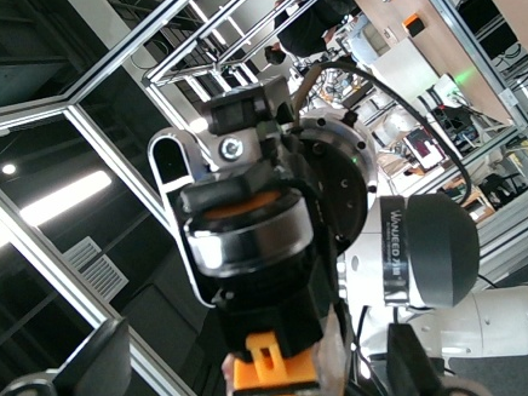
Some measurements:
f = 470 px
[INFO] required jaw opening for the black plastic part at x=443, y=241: 5.0 centimeters
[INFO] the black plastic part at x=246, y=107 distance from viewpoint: 20.2 centimeters
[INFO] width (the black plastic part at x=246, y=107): 1.8 centimeters
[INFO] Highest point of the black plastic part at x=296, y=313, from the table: 51.4 centimeters
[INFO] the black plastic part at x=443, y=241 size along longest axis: 8.1 centimeters
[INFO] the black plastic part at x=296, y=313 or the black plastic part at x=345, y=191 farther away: the black plastic part at x=345, y=191
